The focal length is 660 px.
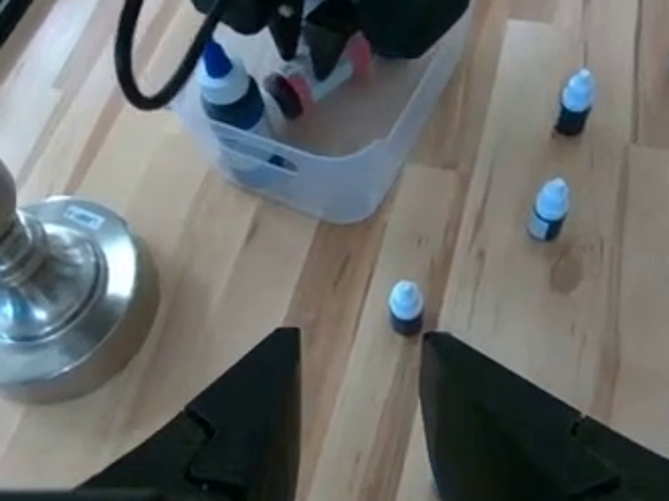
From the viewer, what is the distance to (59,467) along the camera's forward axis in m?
0.369

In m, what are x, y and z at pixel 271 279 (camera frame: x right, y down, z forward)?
(-0.040, 0.019, 0.414)

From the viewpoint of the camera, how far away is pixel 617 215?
412 millimetres

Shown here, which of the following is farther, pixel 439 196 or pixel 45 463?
pixel 439 196

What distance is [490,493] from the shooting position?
3.11 inches

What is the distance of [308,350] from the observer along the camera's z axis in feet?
1.274

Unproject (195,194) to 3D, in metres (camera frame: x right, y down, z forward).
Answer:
(-0.098, -0.039, 0.453)

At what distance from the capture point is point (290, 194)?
421 mm

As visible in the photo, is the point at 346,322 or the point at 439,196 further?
the point at 439,196

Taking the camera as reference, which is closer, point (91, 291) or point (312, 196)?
point (91, 291)

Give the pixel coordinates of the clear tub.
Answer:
(356, 174)

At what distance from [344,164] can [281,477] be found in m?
0.297

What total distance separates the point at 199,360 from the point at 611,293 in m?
0.247

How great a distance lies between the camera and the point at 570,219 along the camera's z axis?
41.3 cm

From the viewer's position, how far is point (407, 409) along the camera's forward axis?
1.199 ft

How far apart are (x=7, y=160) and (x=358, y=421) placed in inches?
13.11

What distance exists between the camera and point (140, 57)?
0.527 meters
